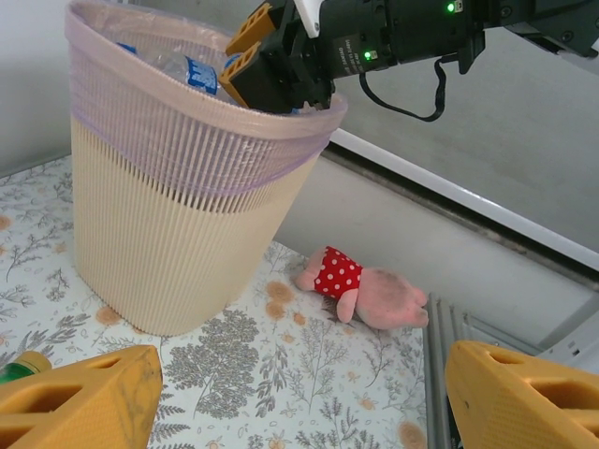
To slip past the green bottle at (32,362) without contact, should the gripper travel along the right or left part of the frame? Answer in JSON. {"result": "right"}
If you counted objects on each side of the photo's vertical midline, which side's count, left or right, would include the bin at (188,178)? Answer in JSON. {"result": "left"}
